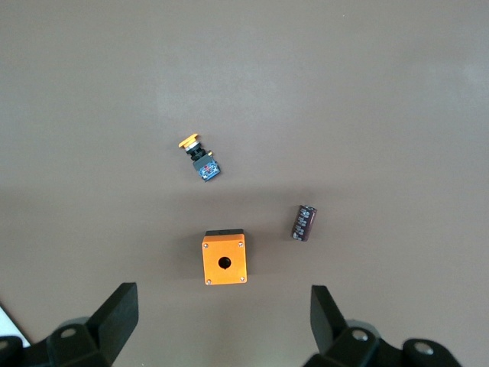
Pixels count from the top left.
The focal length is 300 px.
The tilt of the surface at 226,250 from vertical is 87°.
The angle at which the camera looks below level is 81°.
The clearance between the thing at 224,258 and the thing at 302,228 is 4 inches.
